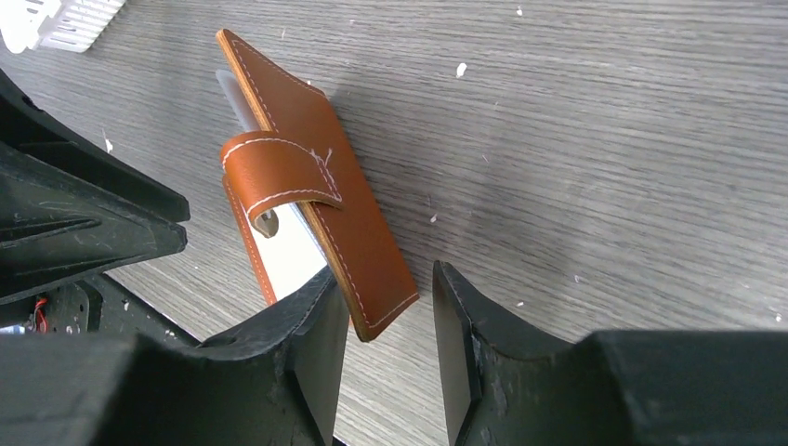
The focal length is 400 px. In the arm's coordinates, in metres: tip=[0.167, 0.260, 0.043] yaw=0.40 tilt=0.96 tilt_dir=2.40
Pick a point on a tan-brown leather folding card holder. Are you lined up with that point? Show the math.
Tan-brown leather folding card holder: at (348, 223)
Going straight down, the gripper lands at: (388, 270)
Error right in the picture ≈ -0.010 m
Error up in the picture ≈ 0.017 m
Picture right, in the arm's axes = (cos(yaw), sin(yaw)) = (cos(0.40), sin(0.40)) = (0.921, 0.389)
Picture up, in the arm's axes = (-sin(yaw), cos(yaw)) = (-0.389, 0.921)
Move = error right × picture right + error up × picture up = -0.010 × (0.921, 0.389) + 0.017 × (-0.389, 0.921) = (-0.016, 0.012) m
New position = tip + move = (0.167, 0.260) + (-0.016, 0.012) = (0.151, 0.272) m
Distance to move = √((-0.016)² + 0.012²) = 0.02000 m
Lined up (within 0.02 m)? 0.02000 ≥ 0.02, so no
